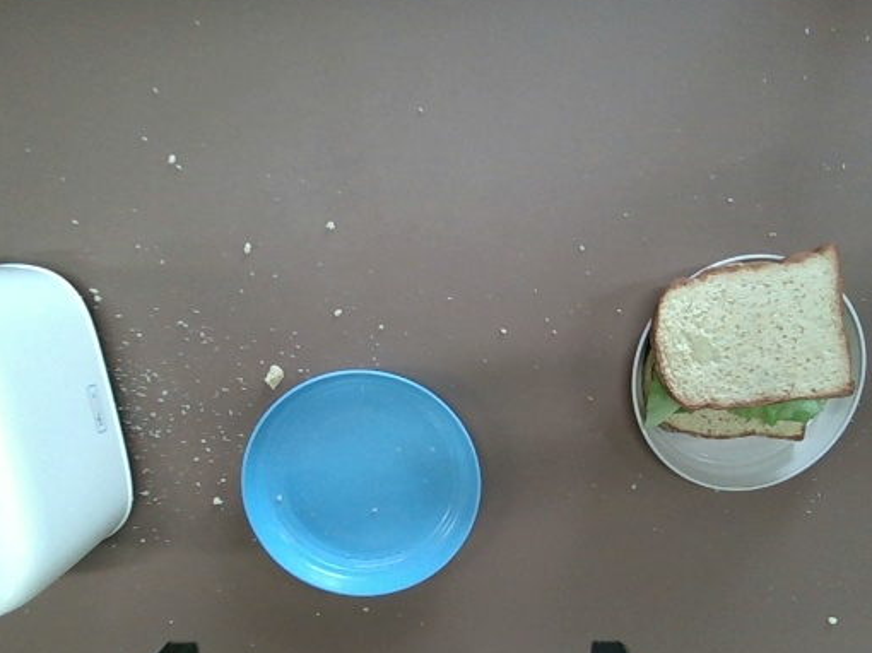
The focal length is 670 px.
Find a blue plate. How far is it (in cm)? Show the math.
Location: (359, 482)
Edge pixels: (243, 482), (479, 482)
Span in pixels = 479 - 243 = 236 px
True span ≈ 19.6 cm
Distance from the camera = focal length · true span / span in pixels = 670 · 19.6 / 236 = 55.6 cm
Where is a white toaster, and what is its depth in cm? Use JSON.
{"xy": [7, 450], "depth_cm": 39.8}
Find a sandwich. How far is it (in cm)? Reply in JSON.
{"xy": [748, 359], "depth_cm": 50.1}
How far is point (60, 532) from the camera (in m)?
0.440
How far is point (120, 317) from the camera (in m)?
0.533
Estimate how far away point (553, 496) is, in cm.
58.5
